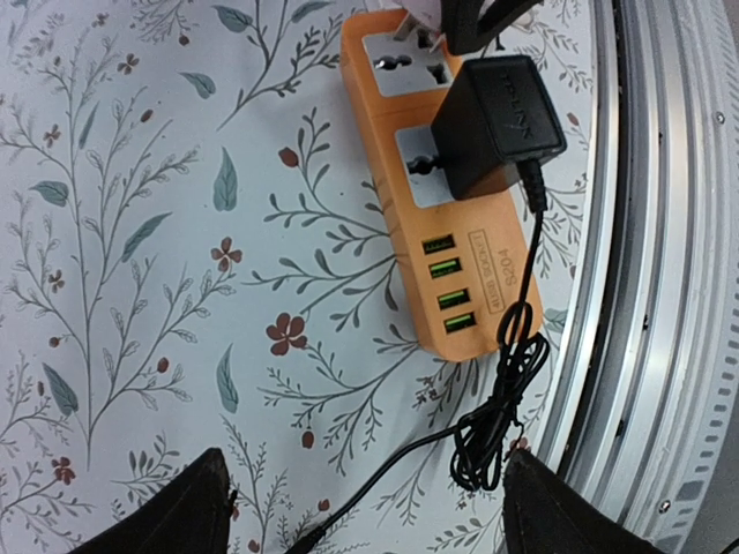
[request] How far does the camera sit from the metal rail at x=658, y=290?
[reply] 0.187 m
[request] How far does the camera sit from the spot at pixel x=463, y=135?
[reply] 0.121 m
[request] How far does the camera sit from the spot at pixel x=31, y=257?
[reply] 0.167 m
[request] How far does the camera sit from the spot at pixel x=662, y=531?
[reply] 0.175 m
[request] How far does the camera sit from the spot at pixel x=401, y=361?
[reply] 0.176 m
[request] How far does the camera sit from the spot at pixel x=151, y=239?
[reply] 0.172 m
